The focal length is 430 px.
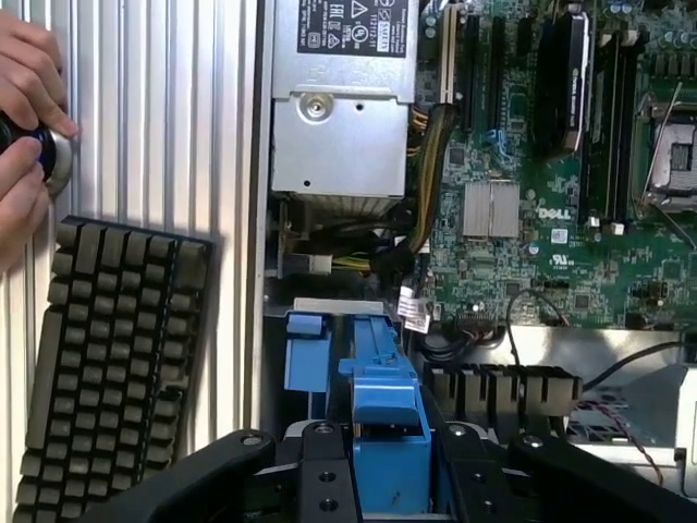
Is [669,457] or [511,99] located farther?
[511,99]

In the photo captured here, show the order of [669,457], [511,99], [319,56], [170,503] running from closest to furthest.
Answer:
[170,503]
[319,56]
[669,457]
[511,99]

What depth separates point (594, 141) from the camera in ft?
1.10

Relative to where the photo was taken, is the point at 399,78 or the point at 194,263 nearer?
the point at 399,78

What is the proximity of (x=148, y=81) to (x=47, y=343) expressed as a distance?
0.767 ft

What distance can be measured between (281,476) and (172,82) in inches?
14.38

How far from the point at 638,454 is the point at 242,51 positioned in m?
0.42

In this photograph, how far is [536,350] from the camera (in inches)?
14.47

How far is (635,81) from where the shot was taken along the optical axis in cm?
34.0

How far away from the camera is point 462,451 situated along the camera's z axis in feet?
0.32

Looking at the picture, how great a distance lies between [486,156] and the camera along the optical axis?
1.139 ft

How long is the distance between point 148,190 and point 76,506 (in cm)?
26.8

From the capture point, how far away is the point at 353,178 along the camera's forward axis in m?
0.20

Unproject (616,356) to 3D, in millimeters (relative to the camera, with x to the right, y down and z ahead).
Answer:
(233, 78, 368)

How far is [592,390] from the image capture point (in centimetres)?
35.7

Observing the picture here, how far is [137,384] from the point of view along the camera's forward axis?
1.120 feet

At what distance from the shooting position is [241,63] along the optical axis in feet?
1.20

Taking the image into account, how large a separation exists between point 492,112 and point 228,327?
0.28 m

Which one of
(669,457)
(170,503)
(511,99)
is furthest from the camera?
(511,99)

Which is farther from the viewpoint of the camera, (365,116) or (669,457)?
(669,457)

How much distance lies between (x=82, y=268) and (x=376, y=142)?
10.63 inches

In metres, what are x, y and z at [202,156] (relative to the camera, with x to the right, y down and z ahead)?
(-0.126, -0.095, 0.370)

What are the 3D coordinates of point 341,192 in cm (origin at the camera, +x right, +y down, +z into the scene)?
(-0.3, -3.5, 20.2)
